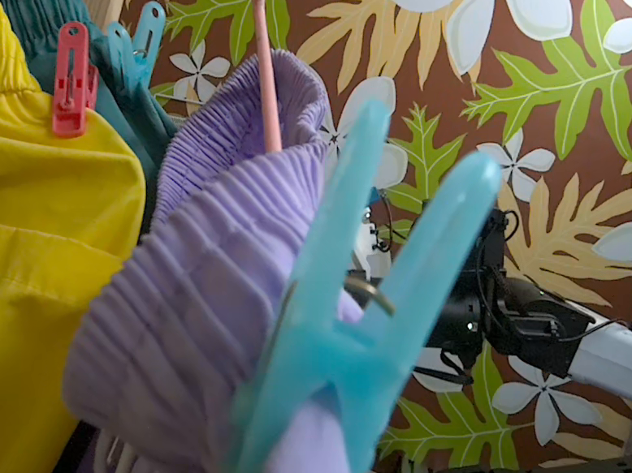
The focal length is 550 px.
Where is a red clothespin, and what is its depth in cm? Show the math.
Position in the image: (75, 71)
Edge pixels: (72, 136), (81, 24)
Size in the image = sqrt((81 - 72)^2 + (136 - 24)^2) = 112 px
True size: about 5.1 cm
Depth = focal length * true size / size in the image = 550 * 5.1 / 112 = 25.0 cm
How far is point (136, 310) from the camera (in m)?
0.095
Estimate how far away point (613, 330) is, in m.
0.479
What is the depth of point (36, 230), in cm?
22.2
